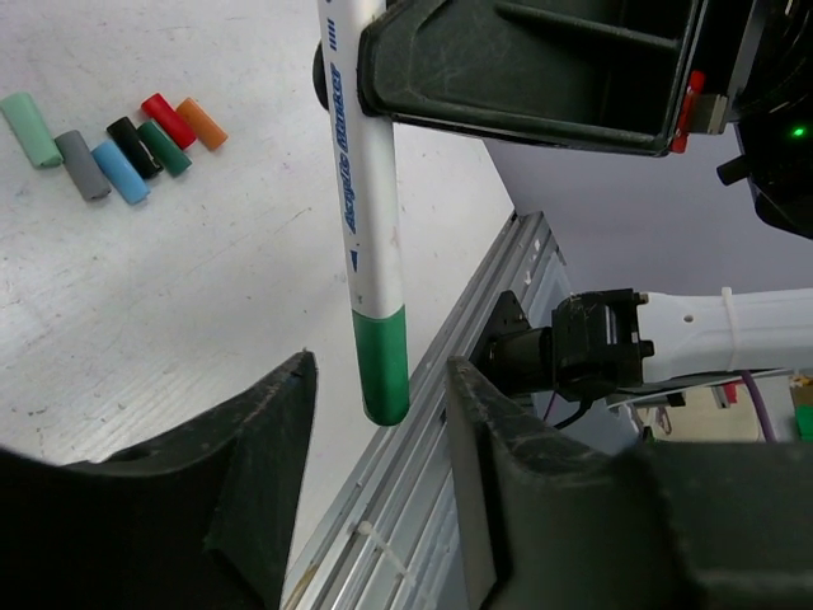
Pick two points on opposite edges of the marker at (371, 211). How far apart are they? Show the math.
Real size ≈ 1.2 cm
Endpoints: (342, 213), (397, 210)
Apparent size = sqrt((397 - 342)^2 + (213 - 210)^2) = 55 px
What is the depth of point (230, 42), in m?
0.334
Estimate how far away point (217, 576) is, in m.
0.073
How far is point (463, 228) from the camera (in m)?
0.530
